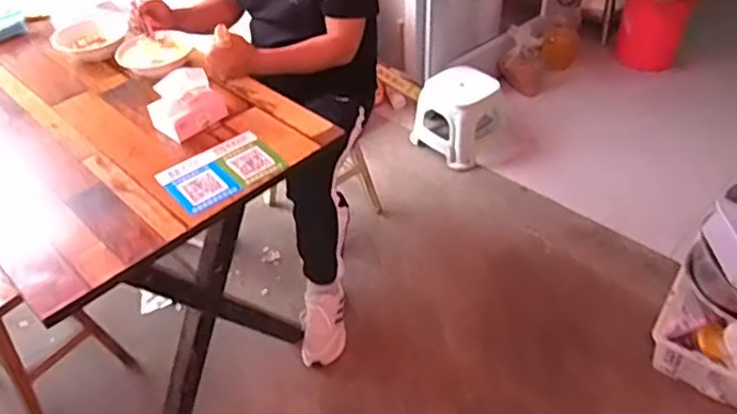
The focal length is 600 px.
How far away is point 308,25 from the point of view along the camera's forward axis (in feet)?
4.796

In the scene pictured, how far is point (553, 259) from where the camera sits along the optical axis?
1792 millimetres

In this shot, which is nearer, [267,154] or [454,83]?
[267,154]

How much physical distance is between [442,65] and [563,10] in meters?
0.684

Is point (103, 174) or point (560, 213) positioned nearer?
point (103, 174)

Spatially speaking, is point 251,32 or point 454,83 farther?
point 454,83

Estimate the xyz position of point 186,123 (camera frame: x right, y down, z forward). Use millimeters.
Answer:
(-349, -164, 1176)

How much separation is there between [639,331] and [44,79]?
65.18 inches

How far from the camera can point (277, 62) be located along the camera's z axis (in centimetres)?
136.3

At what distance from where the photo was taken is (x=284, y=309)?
182.9cm

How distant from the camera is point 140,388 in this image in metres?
1.643

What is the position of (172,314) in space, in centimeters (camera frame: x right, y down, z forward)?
(-58.4, 31.8, 186.6)

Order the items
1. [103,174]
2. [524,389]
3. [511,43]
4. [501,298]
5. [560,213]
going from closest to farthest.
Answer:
[103,174]
[524,389]
[501,298]
[560,213]
[511,43]

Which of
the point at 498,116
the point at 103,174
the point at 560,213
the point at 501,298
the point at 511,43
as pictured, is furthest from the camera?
the point at 511,43

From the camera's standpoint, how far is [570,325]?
1.685m

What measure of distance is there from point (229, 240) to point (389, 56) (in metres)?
1.440

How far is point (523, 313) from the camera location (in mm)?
1694

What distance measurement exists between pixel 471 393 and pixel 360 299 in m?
0.427

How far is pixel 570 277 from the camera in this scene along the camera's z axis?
1772 millimetres

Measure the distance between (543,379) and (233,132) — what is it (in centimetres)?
101.2

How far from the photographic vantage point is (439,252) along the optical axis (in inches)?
70.37

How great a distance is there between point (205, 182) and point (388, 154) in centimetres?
131.2

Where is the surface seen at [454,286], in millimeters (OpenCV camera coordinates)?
(250, 224, 1723)
